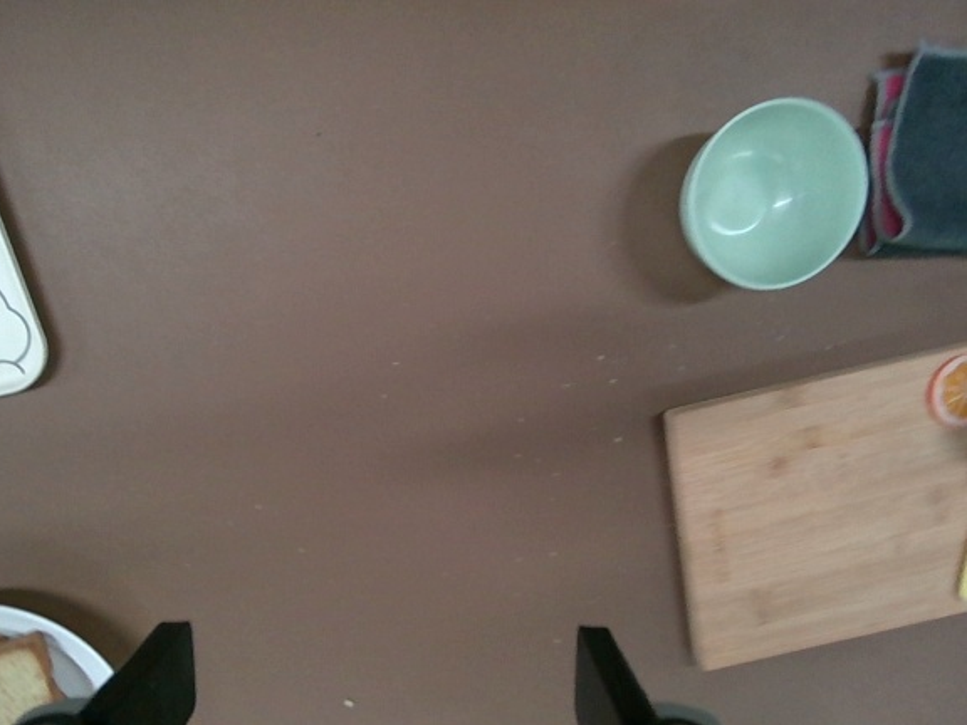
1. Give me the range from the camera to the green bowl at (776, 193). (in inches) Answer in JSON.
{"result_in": 18.1}
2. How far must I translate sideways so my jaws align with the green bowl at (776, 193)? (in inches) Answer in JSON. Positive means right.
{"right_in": 10.2}
